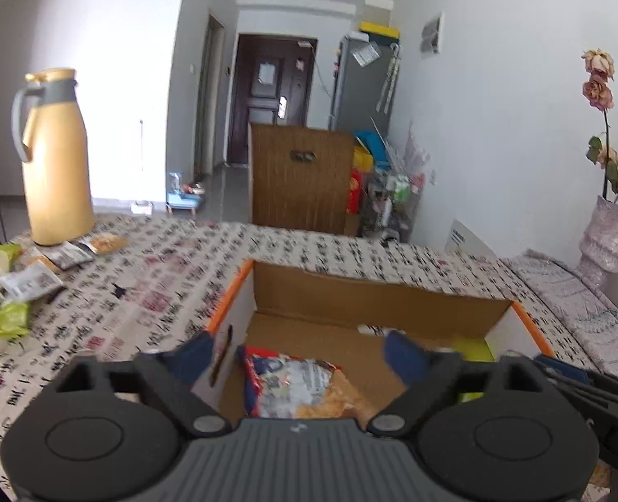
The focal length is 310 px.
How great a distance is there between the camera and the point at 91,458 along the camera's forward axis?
37 mm

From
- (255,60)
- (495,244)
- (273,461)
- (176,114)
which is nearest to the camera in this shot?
(273,461)

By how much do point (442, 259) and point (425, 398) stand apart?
0.548 m

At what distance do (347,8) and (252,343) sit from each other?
4.554 m

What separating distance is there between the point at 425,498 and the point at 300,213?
108.1cm

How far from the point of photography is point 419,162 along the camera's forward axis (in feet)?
6.361

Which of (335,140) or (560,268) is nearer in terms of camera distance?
(560,268)

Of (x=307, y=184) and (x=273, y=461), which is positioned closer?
(x=273, y=461)

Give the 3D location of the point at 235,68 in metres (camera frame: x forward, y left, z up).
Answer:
(3.805, 1.040, 2.656)

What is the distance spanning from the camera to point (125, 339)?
0.267m

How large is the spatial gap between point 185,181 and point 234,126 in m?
1.662

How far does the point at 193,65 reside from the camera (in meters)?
2.464

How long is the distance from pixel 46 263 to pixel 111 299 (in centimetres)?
13.2

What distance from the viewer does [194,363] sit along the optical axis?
11.4 cm

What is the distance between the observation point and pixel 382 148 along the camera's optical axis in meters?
2.361

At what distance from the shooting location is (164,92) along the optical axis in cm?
207.1

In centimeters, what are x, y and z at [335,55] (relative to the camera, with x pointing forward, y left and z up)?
(373.9, -40.1, 278.6)

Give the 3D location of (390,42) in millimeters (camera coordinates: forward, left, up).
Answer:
(2368, -789, 1990)

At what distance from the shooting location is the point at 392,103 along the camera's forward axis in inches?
101.52

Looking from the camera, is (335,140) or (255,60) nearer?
(335,140)

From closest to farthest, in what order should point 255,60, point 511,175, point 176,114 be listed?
point 511,175 < point 176,114 < point 255,60

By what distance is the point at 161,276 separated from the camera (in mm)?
379

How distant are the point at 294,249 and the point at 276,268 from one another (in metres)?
0.194
